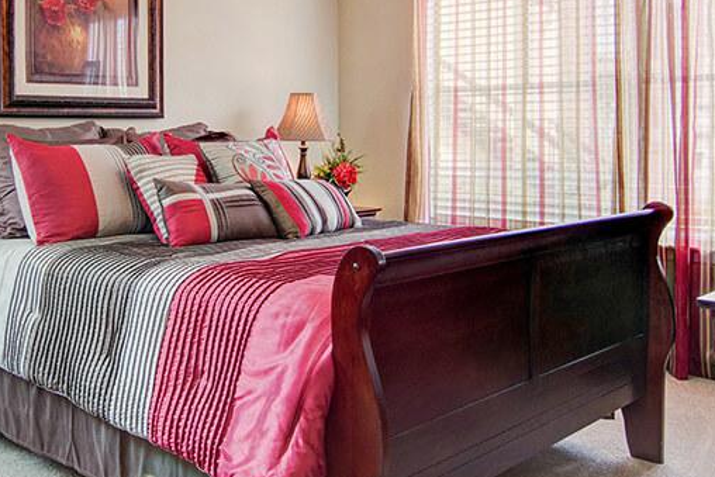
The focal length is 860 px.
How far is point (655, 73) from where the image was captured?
4.27 m

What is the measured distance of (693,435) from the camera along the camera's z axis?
3.53m

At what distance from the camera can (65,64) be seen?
12.4 feet

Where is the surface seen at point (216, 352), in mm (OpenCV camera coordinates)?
(-364, 285, 2178)

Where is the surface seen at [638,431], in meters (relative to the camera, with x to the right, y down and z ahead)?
(0.95, 0.65, 3.27)

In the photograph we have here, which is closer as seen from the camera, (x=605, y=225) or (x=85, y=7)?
(x=605, y=225)

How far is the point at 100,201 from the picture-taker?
10.4 feet

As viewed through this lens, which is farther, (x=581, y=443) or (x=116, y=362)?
(x=581, y=443)

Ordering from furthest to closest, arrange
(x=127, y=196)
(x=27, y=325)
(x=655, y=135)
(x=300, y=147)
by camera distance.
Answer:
(x=300, y=147) → (x=655, y=135) → (x=127, y=196) → (x=27, y=325)

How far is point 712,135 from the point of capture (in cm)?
416

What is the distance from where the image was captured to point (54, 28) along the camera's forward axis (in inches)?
146

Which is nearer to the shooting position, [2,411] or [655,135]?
[2,411]

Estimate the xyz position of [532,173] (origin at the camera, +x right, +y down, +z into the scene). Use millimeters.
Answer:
(888, -354, 4677)

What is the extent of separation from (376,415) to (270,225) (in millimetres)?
1445

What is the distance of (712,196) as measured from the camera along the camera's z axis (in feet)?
13.7

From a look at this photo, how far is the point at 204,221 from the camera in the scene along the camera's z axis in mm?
3074

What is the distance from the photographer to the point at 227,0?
458cm

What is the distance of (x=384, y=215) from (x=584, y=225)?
2.55m

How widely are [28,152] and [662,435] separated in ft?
8.19

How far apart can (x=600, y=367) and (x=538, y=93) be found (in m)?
2.01

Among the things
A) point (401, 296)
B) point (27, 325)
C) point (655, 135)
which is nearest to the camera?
point (401, 296)

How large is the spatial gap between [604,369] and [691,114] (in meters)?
1.68

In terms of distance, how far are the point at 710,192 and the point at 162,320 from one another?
2.84m
